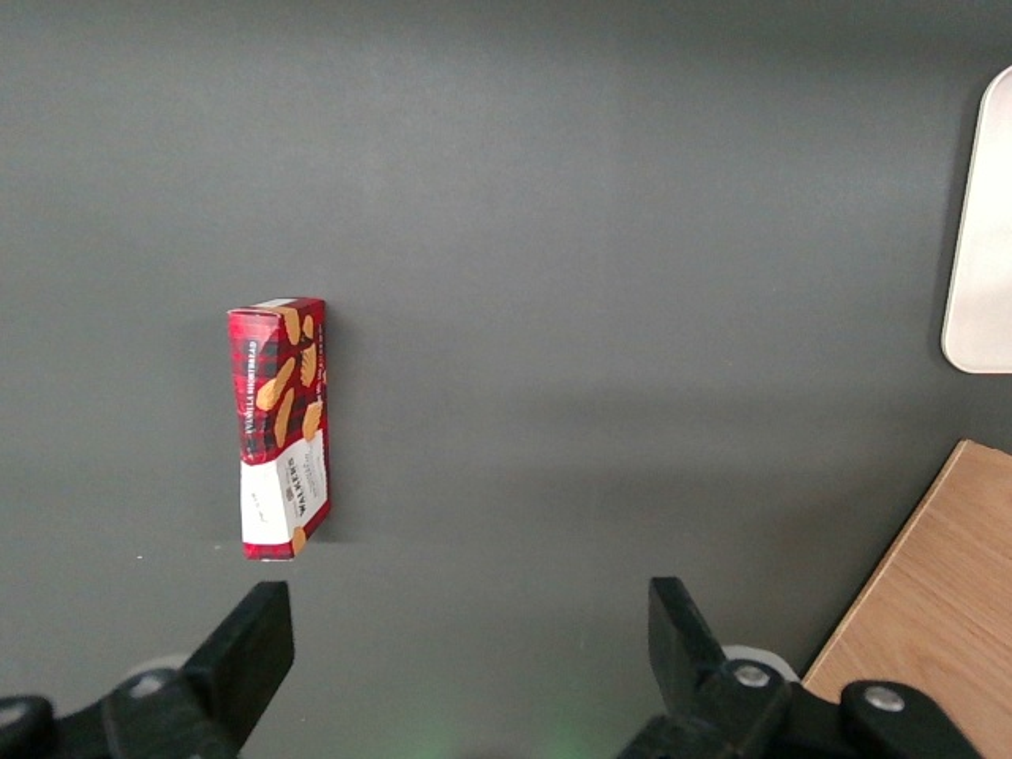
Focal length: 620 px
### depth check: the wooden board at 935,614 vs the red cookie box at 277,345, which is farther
wooden board

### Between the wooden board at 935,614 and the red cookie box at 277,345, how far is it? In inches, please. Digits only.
23.3

